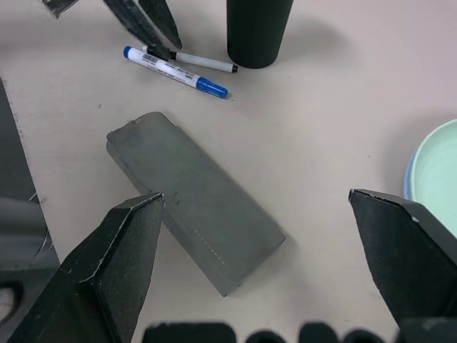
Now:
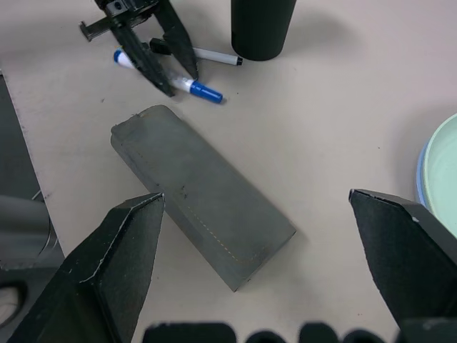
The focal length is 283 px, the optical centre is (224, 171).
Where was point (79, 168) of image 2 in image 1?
[75, 173]
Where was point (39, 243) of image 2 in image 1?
[36, 244]
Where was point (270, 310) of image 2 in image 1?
[260, 315]
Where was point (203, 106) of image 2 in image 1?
[198, 112]
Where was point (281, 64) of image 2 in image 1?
[276, 72]
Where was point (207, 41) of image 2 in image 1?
[203, 47]
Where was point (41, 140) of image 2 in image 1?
[38, 145]
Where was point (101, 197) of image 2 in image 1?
[96, 202]
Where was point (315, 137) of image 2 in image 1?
[307, 144]
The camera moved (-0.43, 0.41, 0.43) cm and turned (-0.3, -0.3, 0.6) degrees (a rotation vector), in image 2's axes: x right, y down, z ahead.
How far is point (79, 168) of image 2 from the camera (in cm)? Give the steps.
Match in image 1: (75, 173)
Lens distortion: small
Without the rotation = (75, 173) rotated by (0.3, 0.3, -0.6) degrees = (77, 173)
Disparity in y = 173 − 168 = 5 px, too small to triangulate
Depth ≈ 22.6 cm
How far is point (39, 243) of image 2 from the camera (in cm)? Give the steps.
Match in image 1: (36, 244)
Lens distortion: small
Without the rotation = (36, 244) rotated by (0.3, 0.3, -0.6) degrees = (39, 244)
Disparity in y = 244 − 243 = 1 px, too small to triangulate
Depth ≈ 37.1 cm
